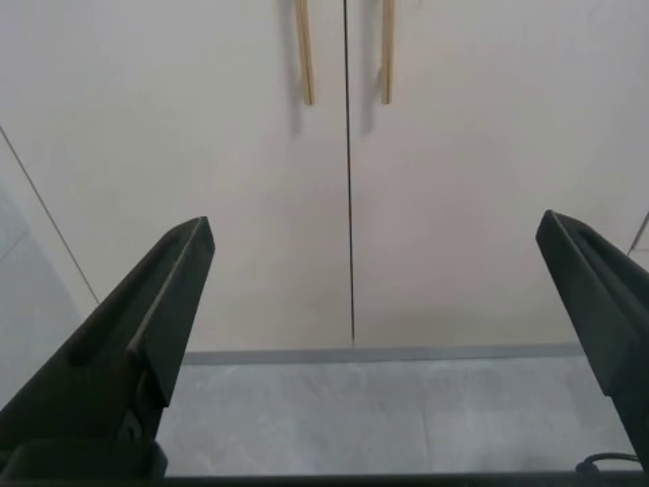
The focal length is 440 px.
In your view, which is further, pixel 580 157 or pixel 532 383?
pixel 532 383

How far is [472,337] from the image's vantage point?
0.768 metres

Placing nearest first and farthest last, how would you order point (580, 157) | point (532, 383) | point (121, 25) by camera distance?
point (121, 25)
point (580, 157)
point (532, 383)

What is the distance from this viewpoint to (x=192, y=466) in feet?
2.442

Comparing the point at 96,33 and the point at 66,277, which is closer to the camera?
the point at 96,33

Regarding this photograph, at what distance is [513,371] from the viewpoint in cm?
82.5

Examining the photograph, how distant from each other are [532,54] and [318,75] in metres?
0.231

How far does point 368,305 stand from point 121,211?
393 mm

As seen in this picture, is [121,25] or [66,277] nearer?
[121,25]

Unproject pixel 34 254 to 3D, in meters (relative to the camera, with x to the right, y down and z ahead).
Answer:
(-0.410, 0.017, 0.629)

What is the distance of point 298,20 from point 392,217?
0.277 metres

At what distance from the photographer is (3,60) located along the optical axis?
47.6cm

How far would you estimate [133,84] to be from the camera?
1.605ft

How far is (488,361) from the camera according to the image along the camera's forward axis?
2.763 ft

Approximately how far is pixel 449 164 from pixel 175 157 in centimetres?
34.2

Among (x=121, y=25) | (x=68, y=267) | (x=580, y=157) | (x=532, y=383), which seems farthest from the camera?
(x=532, y=383)

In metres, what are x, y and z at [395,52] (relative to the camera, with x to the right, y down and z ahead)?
(0.076, -0.203, 0.460)

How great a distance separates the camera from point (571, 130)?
51.0 centimetres

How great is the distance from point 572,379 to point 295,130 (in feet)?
2.314

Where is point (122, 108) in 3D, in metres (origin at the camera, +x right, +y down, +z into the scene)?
(-0.230, -0.154, 0.507)

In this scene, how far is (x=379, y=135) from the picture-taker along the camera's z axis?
1.716 ft

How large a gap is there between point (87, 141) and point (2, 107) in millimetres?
93

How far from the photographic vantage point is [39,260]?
637 mm
